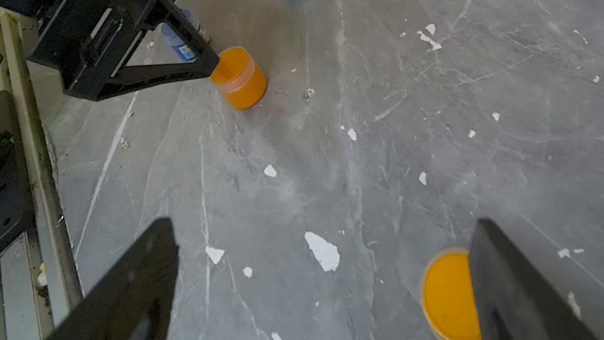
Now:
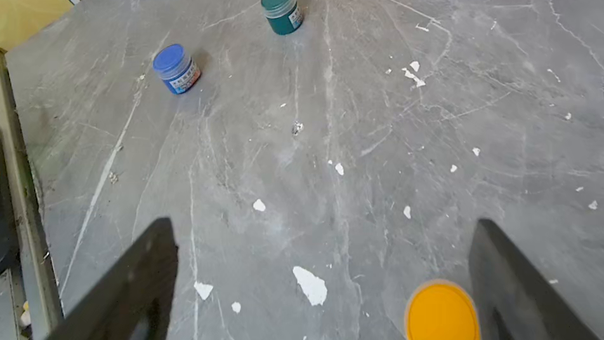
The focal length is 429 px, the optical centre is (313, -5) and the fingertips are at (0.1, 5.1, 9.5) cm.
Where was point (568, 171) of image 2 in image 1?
[596, 136]
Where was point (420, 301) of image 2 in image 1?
[436, 270]
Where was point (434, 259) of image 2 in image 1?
[451, 226]
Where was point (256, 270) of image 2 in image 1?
[267, 235]
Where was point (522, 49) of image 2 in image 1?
[546, 10]
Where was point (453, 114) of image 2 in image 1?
[471, 78]
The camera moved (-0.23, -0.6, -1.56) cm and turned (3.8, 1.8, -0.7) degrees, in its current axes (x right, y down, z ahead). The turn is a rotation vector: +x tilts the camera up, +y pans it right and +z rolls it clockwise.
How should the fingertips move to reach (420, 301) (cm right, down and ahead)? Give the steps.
Match in image 1: (436, 270)
Lens distortion: small, but non-square pixels can throw off triangulation
Estimated depth ~ 19.1 cm
Right of the camera ~ 4.7 cm
Down from the camera ~ 12.7 cm
From the fingertips = (right, down, depth) - fingertips = (4.7, 12.7, 19.1) - (0.1, 5.1, 9.5) = (4.6, 7.6, 9.6) cm
Between the fingers? no
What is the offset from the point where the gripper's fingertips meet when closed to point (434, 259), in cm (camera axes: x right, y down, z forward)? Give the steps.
Match in image 1: (451, 226)
Lens distortion: small
With the camera's turn undone = (451, 226) rotated by (-3.8, -1.8, 0.7) degrees = (438, 263)
Shift in x = 438 - 434 = 4 px, too small to triangulate
Estimated depth ~ 23.2 cm
Right of the camera ~ 6.6 cm
Down from the camera ~ 13.3 cm
From the fingertips = (right, down, depth) - fingertips = (6.6, 13.3, 23.2) - (0.1, 5.1, 9.5) = (6.5, 8.2, 13.7) cm
Between the fingers? no
